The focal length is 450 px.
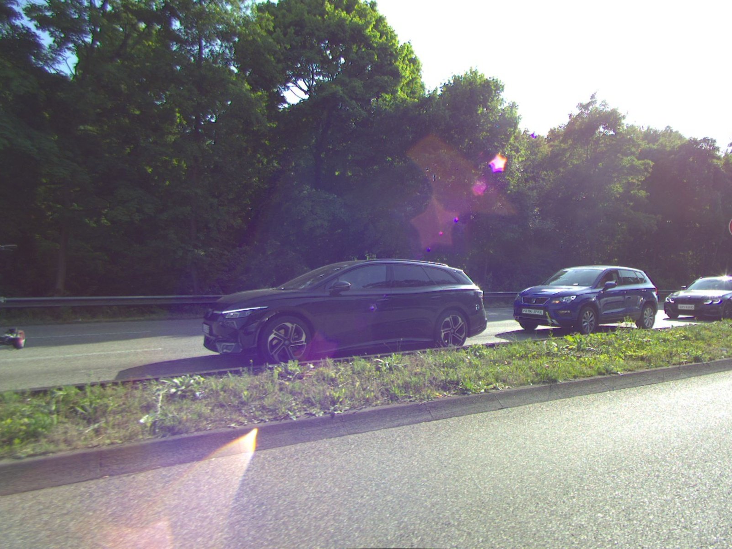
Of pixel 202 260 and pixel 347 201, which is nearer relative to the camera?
pixel 202 260

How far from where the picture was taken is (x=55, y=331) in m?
11.3

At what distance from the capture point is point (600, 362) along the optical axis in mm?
6665

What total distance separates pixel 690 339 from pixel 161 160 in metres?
20.3

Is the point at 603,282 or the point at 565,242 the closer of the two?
the point at 603,282

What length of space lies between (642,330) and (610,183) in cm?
2861

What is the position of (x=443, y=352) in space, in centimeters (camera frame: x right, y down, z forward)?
(114, 109, 653)

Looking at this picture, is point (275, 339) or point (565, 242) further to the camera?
point (565, 242)

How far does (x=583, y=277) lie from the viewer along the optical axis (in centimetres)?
1178

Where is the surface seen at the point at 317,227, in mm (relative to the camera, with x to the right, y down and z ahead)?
(-2221, -2106, 21298)

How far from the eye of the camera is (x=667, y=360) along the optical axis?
7255mm

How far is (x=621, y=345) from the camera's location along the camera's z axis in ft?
25.4

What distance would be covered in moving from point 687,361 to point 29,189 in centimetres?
2133

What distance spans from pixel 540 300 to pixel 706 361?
3.26 m

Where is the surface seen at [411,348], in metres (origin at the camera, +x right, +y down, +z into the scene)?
(0.79, 1.23, 7.73)

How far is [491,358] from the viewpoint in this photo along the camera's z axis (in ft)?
21.3

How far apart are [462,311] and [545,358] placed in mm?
1711

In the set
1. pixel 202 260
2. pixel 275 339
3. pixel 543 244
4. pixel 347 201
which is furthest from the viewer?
pixel 543 244

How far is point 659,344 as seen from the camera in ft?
26.6

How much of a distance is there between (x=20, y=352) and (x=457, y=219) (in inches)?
739

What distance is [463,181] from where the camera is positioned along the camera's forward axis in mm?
22751

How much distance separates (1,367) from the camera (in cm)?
645

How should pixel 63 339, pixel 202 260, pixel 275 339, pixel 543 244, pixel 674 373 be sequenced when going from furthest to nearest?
pixel 543 244
pixel 202 260
pixel 63 339
pixel 674 373
pixel 275 339
